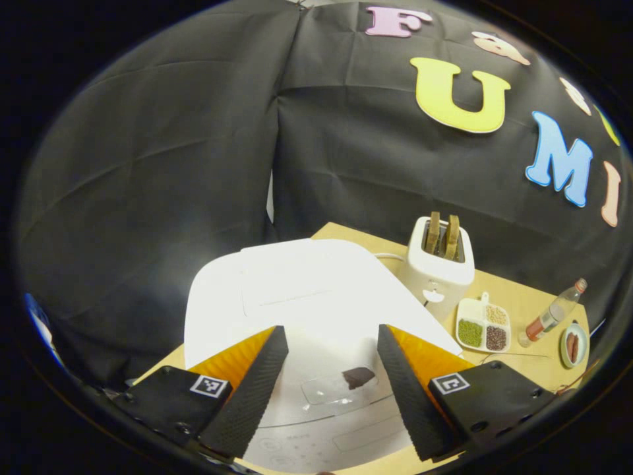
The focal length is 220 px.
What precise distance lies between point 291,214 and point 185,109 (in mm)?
691

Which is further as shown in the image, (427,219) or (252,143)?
(252,143)

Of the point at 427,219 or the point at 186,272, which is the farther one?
the point at 186,272

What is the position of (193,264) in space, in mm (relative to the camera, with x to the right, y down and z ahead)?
(-499, 122, 740)

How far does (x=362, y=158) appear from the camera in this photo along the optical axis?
676 mm

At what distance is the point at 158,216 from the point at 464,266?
0.87 meters

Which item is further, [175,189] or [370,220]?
[370,220]

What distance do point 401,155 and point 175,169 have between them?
2.478 ft

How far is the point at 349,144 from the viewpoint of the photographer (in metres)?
0.67

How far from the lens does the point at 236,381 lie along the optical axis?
7.3 cm

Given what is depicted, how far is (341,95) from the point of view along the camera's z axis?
1.886 feet

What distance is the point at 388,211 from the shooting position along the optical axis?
0.74 metres

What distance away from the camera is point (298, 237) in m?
1.02

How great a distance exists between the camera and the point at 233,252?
872 mm

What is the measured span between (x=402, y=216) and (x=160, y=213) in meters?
0.86

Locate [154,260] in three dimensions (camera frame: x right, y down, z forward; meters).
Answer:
(-0.601, 0.091, 0.604)

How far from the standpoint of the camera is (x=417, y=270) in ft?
1.12
